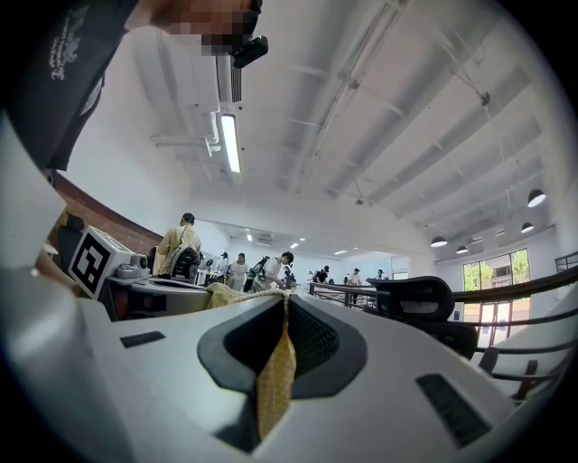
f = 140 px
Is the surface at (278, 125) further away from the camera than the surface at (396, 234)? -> no
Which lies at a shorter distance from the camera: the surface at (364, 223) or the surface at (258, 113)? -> the surface at (258, 113)
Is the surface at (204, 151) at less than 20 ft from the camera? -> yes
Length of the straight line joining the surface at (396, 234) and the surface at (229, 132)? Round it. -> 19 ft
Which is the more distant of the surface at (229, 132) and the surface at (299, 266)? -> the surface at (299, 266)
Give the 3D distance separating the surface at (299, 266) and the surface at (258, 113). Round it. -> 17 ft
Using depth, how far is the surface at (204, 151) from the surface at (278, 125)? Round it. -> 6 ft
